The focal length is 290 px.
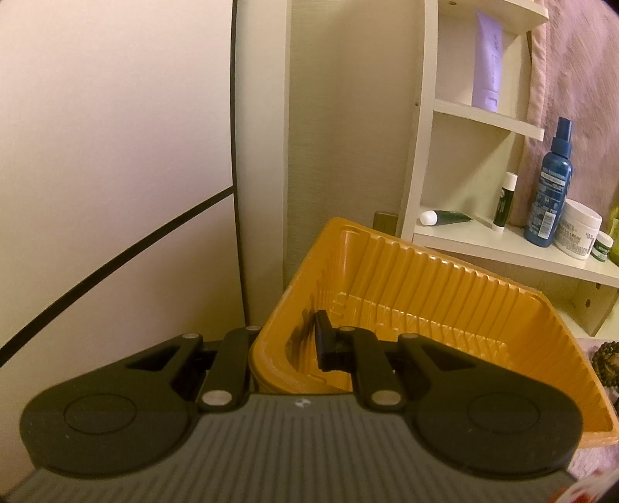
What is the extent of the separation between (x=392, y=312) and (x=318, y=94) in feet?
0.892

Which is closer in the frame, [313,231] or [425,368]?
[425,368]

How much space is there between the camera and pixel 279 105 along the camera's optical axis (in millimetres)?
309

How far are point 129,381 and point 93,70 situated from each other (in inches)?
8.14

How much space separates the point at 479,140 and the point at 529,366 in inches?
10.32

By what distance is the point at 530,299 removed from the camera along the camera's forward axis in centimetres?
22.8

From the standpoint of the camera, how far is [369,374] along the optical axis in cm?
6.8

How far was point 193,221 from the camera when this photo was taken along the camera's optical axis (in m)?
0.297

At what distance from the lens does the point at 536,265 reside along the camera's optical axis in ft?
0.773

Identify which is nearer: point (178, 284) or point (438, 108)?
point (438, 108)

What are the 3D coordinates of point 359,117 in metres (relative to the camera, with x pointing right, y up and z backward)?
(0.070, 0.159, -0.331)

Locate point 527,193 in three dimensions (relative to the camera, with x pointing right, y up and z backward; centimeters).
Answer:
(28.0, 6.5, -27.5)

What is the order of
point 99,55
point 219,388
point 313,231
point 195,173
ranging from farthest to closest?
point 313,231, point 195,173, point 99,55, point 219,388

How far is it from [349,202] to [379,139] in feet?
0.323

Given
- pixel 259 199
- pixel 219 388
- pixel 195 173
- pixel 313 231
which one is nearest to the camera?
pixel 219 388

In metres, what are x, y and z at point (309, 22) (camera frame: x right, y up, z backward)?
(0.008, 0.277, -0.278)

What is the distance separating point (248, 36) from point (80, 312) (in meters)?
0.336

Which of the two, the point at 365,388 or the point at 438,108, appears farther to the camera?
the point at 438,108

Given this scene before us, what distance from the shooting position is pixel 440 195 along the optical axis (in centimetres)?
33.2

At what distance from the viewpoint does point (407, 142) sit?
1.081 ft

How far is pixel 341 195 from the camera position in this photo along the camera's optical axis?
1.286ft

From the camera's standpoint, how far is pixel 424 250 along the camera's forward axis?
0.249 m

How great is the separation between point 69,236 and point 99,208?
0.034 meters
